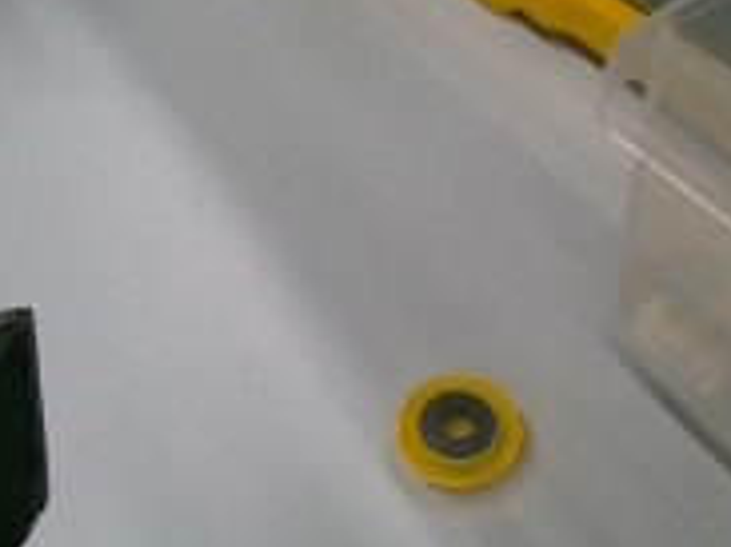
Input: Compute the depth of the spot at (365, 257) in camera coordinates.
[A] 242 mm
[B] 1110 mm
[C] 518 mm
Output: A
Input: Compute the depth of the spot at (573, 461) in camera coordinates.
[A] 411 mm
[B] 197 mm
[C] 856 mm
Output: B
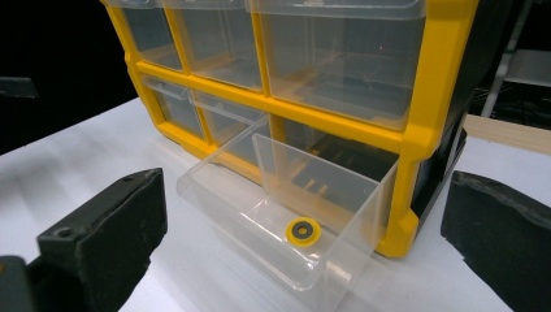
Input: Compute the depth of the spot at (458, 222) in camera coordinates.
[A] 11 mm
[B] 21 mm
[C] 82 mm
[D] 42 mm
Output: C
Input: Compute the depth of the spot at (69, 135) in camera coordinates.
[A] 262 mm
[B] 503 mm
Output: B
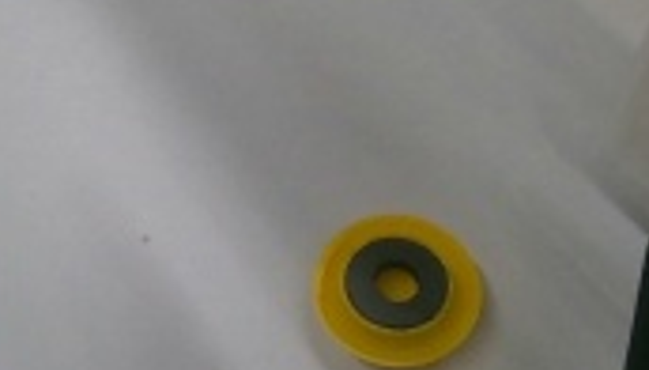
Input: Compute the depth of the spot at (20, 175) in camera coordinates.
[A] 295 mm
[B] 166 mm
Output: B
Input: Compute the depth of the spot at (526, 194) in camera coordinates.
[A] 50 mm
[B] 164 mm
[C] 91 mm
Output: B
